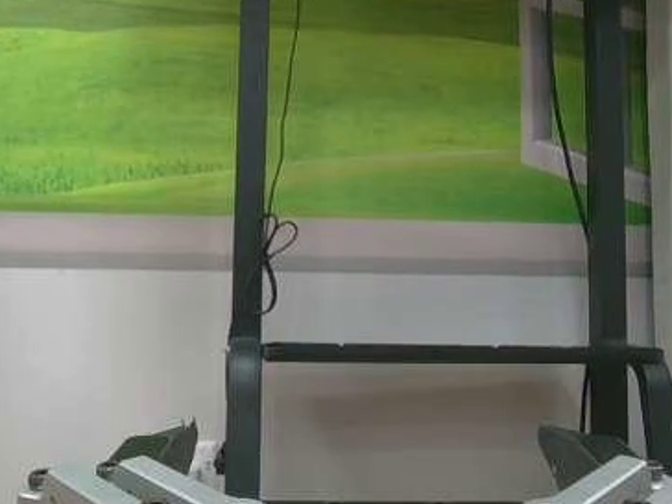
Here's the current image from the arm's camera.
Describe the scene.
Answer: A dark metal frame with two uprights and a crossbar stands in front of a wall. The upper wall shows a picture of green grassy hills, and the lower part is plain and pale. Silver and dark gripper parts reach in from the bottom corners, and thin black cables hang near the uprights.
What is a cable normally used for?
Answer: It carries electrical power or signals between devices.
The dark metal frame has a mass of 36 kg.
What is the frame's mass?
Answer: 36 kg
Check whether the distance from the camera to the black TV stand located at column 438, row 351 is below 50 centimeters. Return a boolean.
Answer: false
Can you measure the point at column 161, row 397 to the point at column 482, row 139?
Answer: 63.8 centimeters
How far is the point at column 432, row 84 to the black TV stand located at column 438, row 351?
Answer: 51.1 centimeters
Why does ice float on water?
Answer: Ice floats because it is less dense than liquid water.
